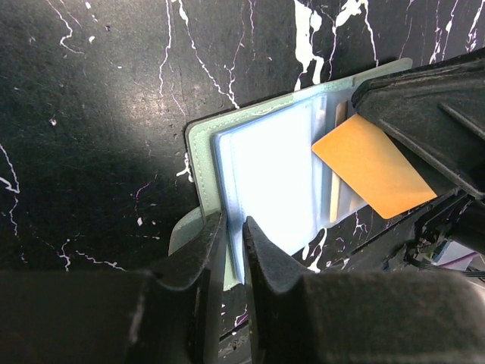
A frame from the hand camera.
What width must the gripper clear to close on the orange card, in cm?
3.6 centimetres.
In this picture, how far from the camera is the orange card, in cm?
17.8 centimetres.
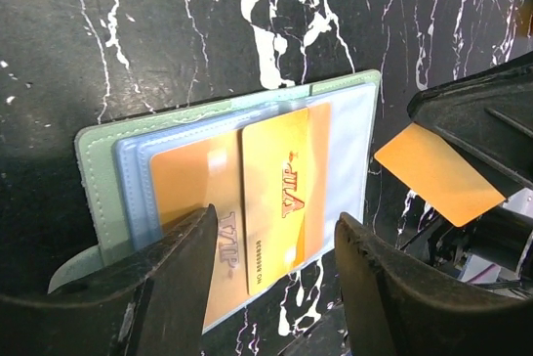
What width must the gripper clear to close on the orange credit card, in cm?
3.5 centimetres.
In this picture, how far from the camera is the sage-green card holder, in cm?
12.2 centimetres.
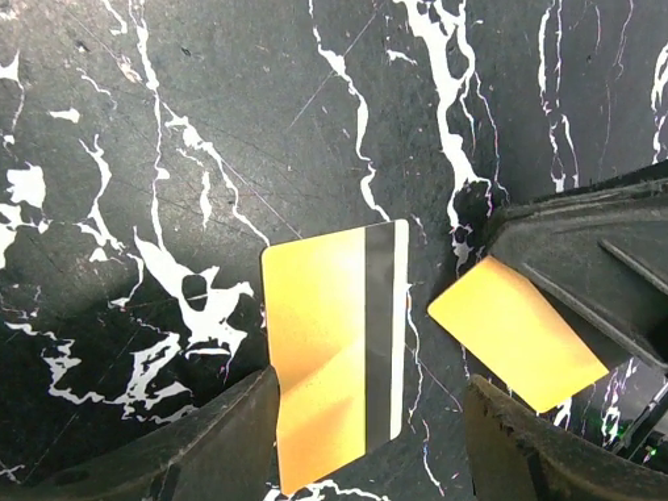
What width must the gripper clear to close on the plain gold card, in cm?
3.6 centimetres.
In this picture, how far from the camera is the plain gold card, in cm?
20.0 centimetres.
